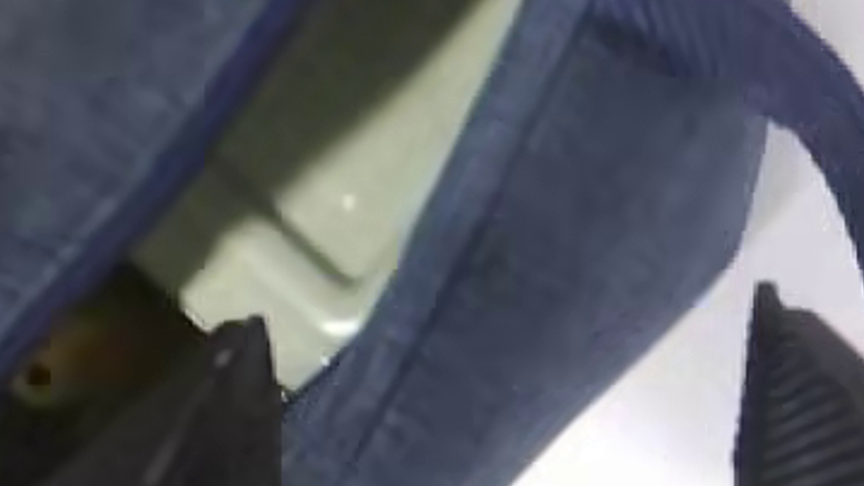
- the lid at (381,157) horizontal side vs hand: left
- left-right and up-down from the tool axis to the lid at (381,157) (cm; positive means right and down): (-2.3, 2.5)
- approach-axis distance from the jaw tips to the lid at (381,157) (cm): 11.2
